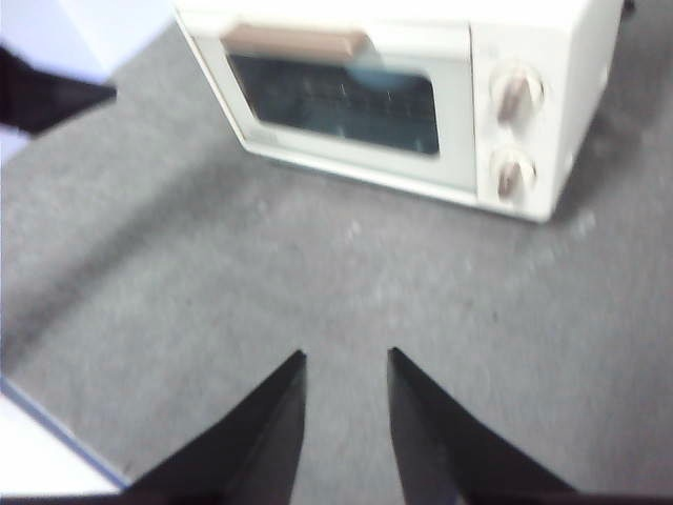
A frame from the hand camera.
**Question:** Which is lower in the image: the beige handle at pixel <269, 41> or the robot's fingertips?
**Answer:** the robot's fingertips

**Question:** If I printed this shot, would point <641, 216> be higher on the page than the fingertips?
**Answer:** yes

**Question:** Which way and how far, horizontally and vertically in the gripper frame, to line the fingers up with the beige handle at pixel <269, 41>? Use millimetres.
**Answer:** left: 60mm and up: 91mm

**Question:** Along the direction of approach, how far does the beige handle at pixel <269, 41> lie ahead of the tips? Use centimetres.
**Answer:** 31.1cm

